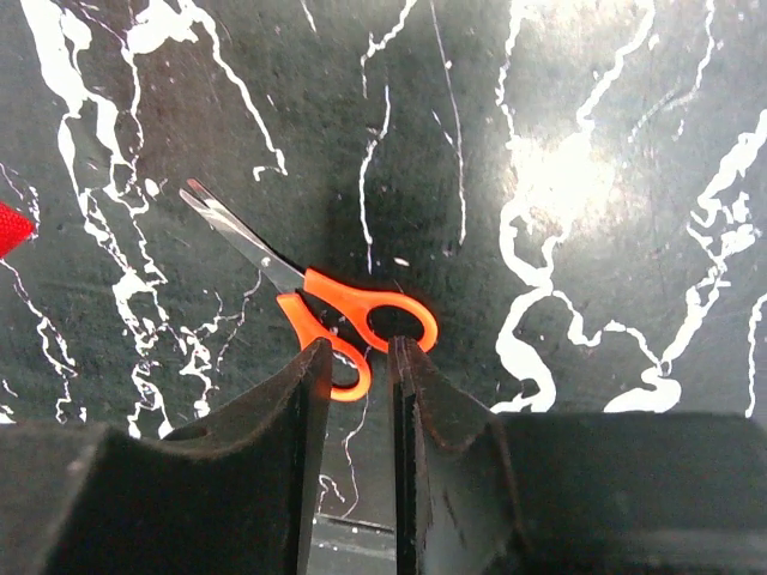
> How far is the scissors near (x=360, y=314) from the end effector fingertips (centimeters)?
1.1
